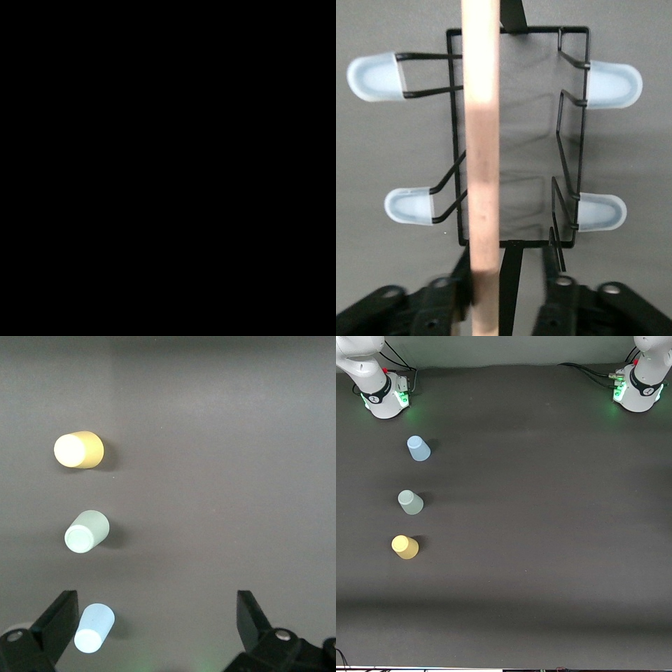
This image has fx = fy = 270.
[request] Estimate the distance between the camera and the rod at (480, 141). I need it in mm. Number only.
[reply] 100
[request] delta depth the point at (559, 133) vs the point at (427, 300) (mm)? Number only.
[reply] 168
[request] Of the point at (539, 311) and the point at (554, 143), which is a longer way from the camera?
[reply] point at (554, 143)
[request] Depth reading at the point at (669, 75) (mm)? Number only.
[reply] 246
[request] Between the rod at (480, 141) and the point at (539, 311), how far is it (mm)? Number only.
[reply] 62
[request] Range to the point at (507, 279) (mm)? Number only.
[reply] 254
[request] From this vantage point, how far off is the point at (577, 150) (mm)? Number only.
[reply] 277
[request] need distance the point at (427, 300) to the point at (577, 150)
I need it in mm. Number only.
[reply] 213
